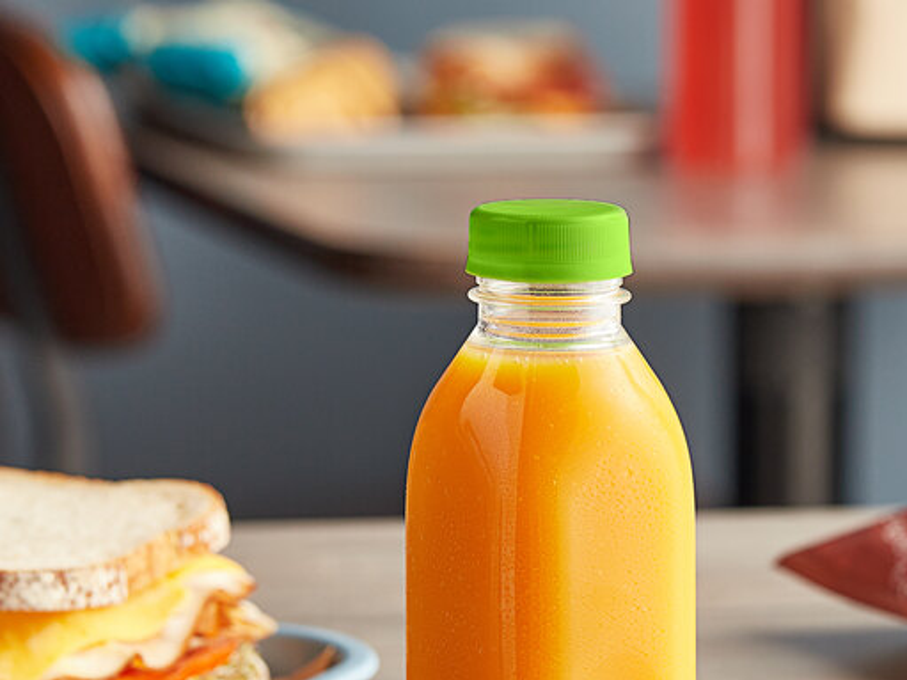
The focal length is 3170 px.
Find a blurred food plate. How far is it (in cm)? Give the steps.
Position in the image: (416, 139)
Opposite edges: (139, 114), (654, 146)
Apparent size = √((654 − 139)² + (146 − 114)²) = 516 px
Real size ≈ 33.3 cm
Distance = focal length × real size / apparent size = 3170 × 33.3 / 516 = 204.6 cm
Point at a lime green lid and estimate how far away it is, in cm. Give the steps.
Position in the image: (549, 240)
Opposite edges: (471, 240), (627, 242)
Apparent size = √((627 − 471)² + (242 − 240)²) = 156 px
Real size ≈ 3.6 cm
Distance = focal length × real size / apparent size = 3170 × 3.6 / 156 = 73.2 cm
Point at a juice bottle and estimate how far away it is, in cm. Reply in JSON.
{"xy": [551, 611], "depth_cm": 75.1}
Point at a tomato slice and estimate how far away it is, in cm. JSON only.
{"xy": [164, 677], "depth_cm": 90.6}
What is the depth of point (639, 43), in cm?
302.9
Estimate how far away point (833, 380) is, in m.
2.079
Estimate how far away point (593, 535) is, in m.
0.749
